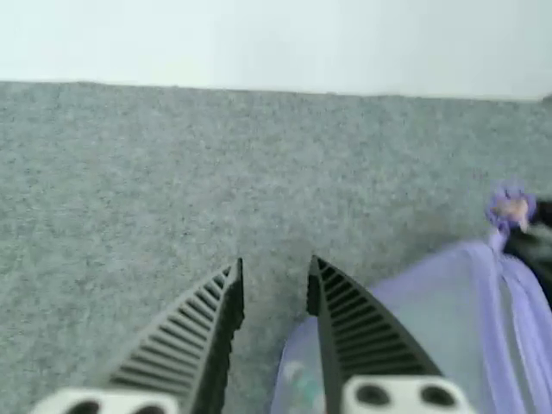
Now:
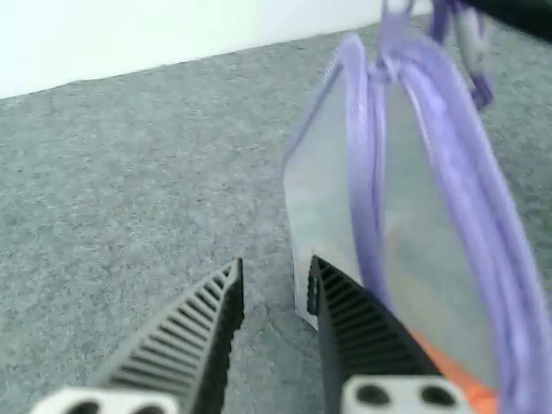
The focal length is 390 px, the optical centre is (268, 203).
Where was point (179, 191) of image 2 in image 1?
[168, 220]
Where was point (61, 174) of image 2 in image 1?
[53, 176]
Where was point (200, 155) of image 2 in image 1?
[195, 187]
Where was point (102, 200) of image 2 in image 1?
[89, 212]
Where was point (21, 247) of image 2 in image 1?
out of view
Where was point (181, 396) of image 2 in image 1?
on the gripper
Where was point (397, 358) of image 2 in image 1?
on the gripper
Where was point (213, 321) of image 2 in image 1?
on the gripper
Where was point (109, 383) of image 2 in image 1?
on the gripper
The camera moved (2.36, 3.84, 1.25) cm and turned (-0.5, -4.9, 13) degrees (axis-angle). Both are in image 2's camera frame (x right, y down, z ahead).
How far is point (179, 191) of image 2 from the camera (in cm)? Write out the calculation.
Same point in image 1: (168, 220)
Lens distortion: small
Corrected for the turn = (168, 220) rotated by (0.5, 4.9, -13) degrees = (208, 234)
Disparity in y = 234 − 191 = 43 px
Pixels from centre = 234 − 203 = 31 px
Depth = (focal length × move down − pixels from centre × move ahead) ÷ disparity = (390 × 3.84 − 31 × 1.25) ÷ 43 = (1497.6 − 38.75) ÷ 43 = 1458.85 ÷ 43 = 33.9 cm
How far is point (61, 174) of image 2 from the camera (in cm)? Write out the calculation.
Same point in image 1: (53, 176)
Lens distortion: small
Corrected for the turn = (53, 176) rotated by (0.5, 4.9, -13) degrees = (93, 217)
Disparity in y = 217 − 174 = 43 px
Pixels from centre = 217 − 203 = 14 px
Depth = (focal length × move down − pixels from centre × move ahead) ÷ disparity = (390 × 3.84 − 14 × 1.25) ÷ 43 = (1497.6 − 17.5) ÷ 43 = 1480.1 ÷ 43 = 34.4 cm
